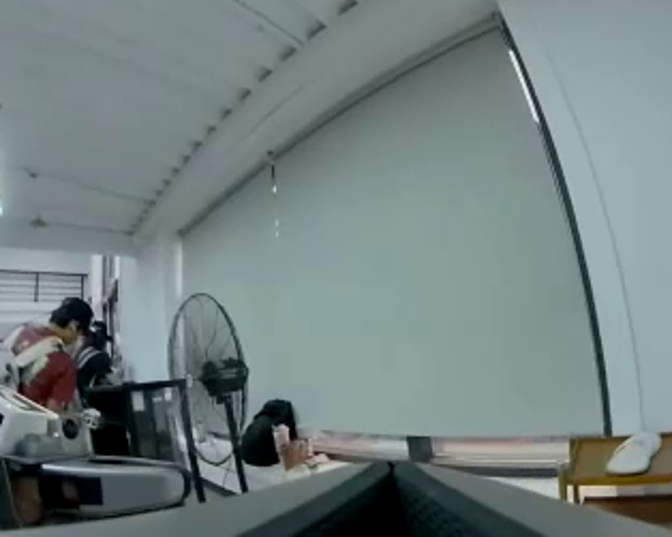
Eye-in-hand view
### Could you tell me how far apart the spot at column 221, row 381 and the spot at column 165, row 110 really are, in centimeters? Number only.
194.0

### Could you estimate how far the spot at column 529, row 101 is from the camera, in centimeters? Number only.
121.6

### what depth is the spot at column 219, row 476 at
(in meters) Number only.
2.131

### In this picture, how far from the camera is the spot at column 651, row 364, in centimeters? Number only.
67.6

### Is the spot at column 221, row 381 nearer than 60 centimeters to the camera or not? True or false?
false

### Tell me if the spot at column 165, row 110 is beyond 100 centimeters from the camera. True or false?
true

